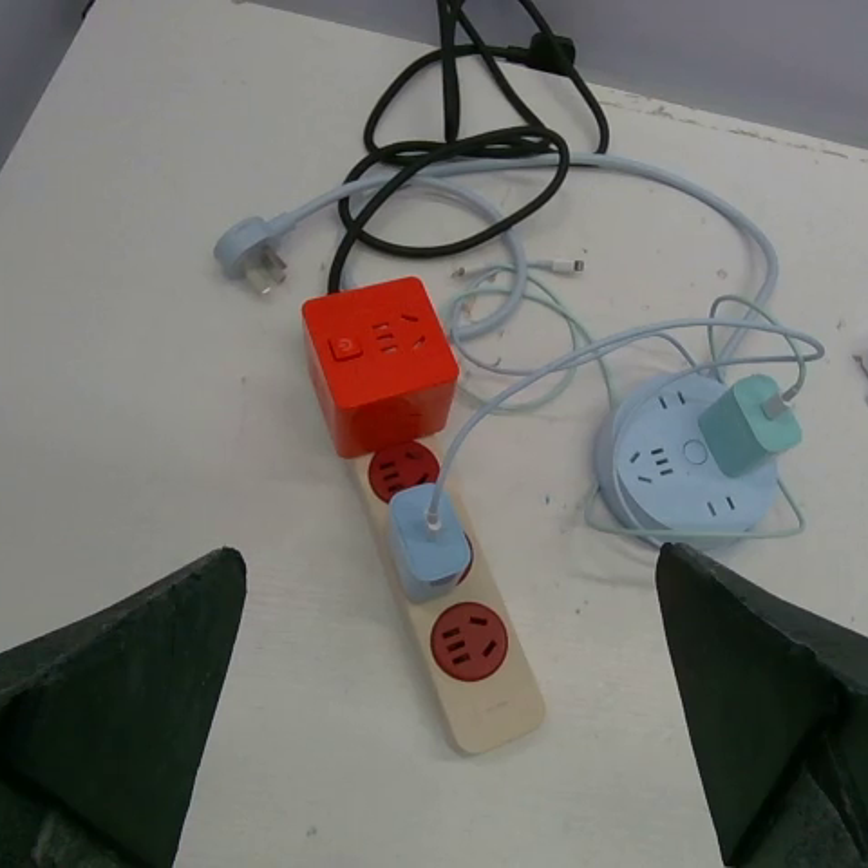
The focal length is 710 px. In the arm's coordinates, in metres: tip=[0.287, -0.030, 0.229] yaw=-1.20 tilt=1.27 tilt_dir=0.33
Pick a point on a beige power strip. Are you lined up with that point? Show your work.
Beige power strip: pixel (498, 709)
Where the gripper would land if it went straight down: (405, 671)
Offset right in the picture ≈ 0.042 m
Offset up in the picture ≈ -0.019 m
Picture right, in the arm's axes = (cos(yaw), sin(yaw)) = (cos(-1.20), sin(-1.20)) = (0.362, -0.932)
Picture up, in the arm's axes = (-sin(yaw), cos(yaw)) = (0.932, 0.362)
Move = offset right * picture right + offset up * picture up = 0.042 * (0.362, -0.932) + (-0.019) * (0.932, 0.362) = (-0.003, -0.046) m
New position = tip + move = (0.287, -0.030) + (-0.003, -0.046) = (0.284, -0.076) m
Length of the move = sqrt((-0.003)^2 + (-0.046)^2) = 0.046 m
Lined up (within 0.02 m)? 0.046 >= 0.02, so no
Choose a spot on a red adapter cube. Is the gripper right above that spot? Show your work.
Red adapter cube: pixel (380, 360)
Where the gripper would land if it went straight down: (405, 671)
Offset right in the picture ≈ -0.021 m
Offset up in the picture ≈ 0.121 m
Picture right, in the arm's axes = (cos(yaw), sin(yaw)) = (cos(-1.20), sin(-1.20)) = (0.362, -0.932)
Picture up, in the arm's axes = (-sin(yaw), cos(yaw)) = (0.932, 0.362)
Move = offset right * picture right + offset up * picture up = -0.021 * (0.362, -0.932) + 0.121 * (0.932, 0.362) = (0.105, 0.063) m
New position = tip + move = (0.287, -0.030) + (0.105, 0.063) = (0.392, 0.033) m
Length of the move = sqrt(0.105^2 + 0.063^2) = 0.122 m
Lined up (within 0.02 m)? 0.122 >= 0.02, so no
